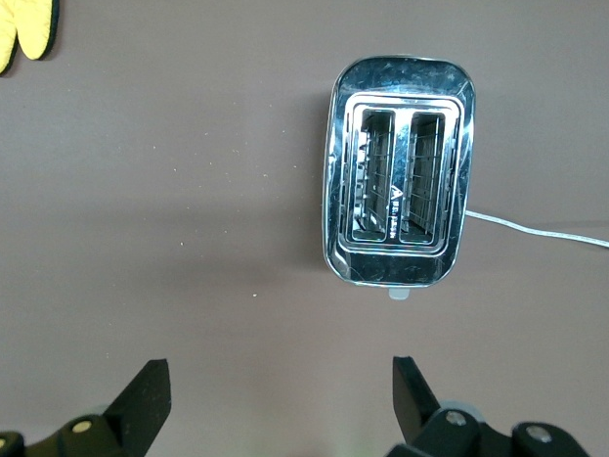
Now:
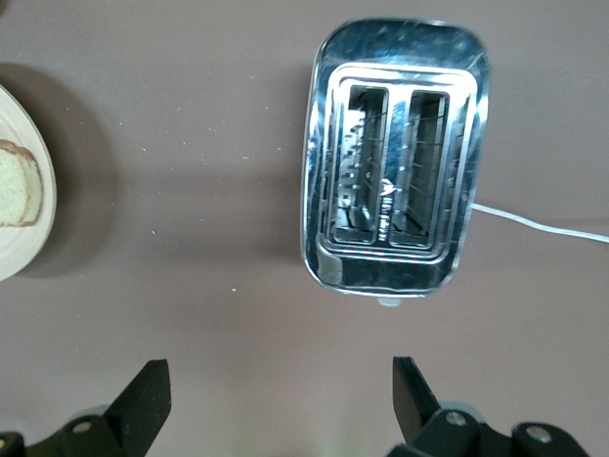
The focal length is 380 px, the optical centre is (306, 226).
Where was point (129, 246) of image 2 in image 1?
[159, 257]
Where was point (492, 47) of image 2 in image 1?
[476, 76]
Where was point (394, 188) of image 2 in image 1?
[401, 193]
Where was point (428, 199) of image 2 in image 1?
[429, 203]
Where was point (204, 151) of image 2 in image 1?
[228, 170]
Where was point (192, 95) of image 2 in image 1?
[217, 121]
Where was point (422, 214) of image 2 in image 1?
[425, 217]
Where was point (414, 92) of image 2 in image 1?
[415, 114]
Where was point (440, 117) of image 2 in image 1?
[437, 134]
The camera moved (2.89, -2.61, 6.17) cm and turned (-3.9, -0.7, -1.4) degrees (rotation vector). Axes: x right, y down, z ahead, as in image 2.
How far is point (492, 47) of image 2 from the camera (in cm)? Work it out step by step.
Same point in image 1: (476, 76)
Lens distortion: small
With the camera's turn undone = (476, 76) rotated by (3.9, 0.7, 1.4) degrees = (491, 49)
Parallax in y = 49 − 47 = 2 px, too small to triangulate
Depth by eye ≈ 46.9 cm
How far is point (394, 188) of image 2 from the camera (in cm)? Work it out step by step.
Same point in image 1: (401, 193)
Lens distortion: small
With the camera's turn undone = (401, 193) rotated by (3.9, 0.7, 1.4) degrees = (408, 169)
Parallax in y = 169 − 188 = -19 px
Pixels from centre = 169 − 226 = -57 px
Depth = (focal length × move down − pixels from centre × move ahead) / parallax = (380 × (-2.61) − (-57) × 6.17) / (-19) = (-991.8 − (-351.69)) / (-19) = -640.11 / (-19) = 33.7 cm
